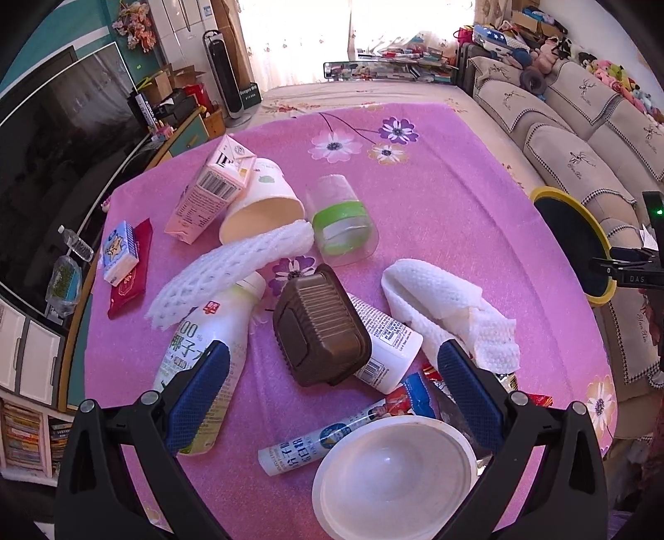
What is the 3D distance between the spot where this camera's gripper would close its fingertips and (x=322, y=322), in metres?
0.016

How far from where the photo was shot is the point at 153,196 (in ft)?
1.044

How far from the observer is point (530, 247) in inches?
8.89

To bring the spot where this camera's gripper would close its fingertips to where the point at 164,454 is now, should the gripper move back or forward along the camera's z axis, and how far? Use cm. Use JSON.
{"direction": "back", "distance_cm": 9.0}

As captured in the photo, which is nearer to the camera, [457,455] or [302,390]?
[457,455]

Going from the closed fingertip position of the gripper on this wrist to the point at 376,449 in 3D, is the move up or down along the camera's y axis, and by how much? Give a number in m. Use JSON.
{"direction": "down", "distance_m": 0.073}

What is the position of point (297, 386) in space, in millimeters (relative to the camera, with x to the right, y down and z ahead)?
(-25, 88, 186)

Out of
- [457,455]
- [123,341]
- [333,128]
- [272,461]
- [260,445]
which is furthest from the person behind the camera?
[333,128]

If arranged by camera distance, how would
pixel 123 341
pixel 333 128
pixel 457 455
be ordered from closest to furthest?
pixel 457 455 < pixel 123 341 < pixel 333 128

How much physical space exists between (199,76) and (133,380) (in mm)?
2328

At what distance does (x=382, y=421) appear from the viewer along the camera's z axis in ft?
0.414

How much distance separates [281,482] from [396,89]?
2305 mm

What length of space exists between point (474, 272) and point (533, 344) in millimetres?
95

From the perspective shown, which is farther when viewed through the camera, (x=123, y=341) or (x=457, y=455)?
(x=123, y=341)

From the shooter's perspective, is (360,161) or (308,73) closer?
(360,161)

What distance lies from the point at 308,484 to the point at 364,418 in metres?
0.078

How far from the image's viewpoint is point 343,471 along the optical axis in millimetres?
121

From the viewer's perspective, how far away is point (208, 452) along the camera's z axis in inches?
6.27

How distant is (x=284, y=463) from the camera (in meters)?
0.128

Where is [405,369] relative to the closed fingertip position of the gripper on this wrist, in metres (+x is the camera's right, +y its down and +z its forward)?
(0.048, 0.026, 0.019)

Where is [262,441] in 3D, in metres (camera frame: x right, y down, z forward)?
(-0.053, 0.133, 0.165)

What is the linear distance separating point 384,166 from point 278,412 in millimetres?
297

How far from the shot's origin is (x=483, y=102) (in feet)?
4.508

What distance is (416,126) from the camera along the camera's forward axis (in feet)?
1.105

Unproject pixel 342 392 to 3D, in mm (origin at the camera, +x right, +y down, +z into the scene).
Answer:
(10, 91, 181)

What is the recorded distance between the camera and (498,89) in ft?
3.804

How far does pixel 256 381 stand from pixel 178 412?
138mm
